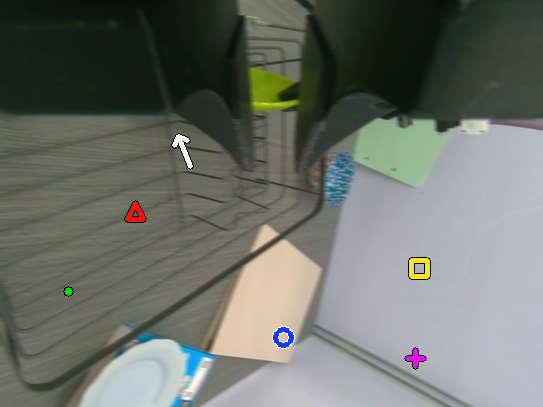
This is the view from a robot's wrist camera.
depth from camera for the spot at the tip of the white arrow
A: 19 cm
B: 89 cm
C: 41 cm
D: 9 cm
C
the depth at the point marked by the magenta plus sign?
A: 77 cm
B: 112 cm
A
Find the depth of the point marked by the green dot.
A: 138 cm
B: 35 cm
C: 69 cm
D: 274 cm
B
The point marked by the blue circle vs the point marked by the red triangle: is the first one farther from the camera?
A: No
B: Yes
B
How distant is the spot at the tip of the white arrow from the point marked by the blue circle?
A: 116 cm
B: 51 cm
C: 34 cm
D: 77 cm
B
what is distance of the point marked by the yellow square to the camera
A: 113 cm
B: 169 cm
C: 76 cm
C
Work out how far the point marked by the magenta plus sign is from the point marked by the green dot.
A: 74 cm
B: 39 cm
A
